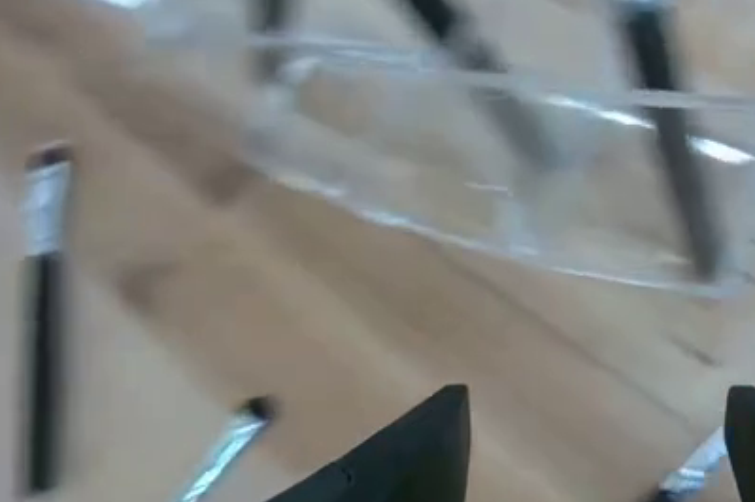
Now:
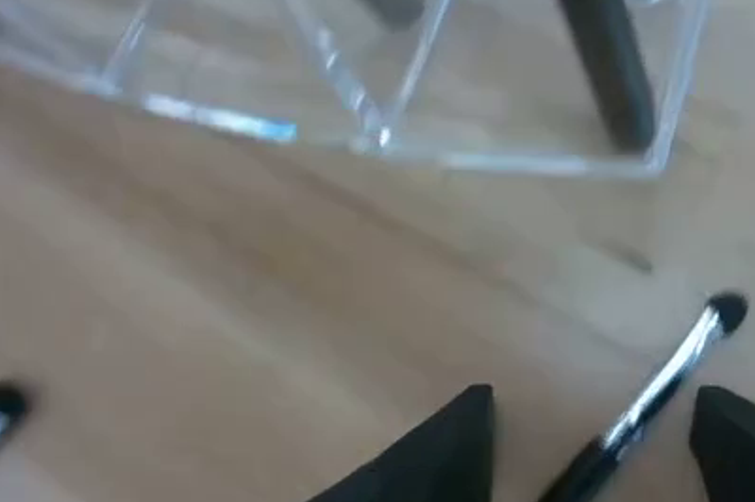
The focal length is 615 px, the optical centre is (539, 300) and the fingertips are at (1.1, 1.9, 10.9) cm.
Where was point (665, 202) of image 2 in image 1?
[732, 318]
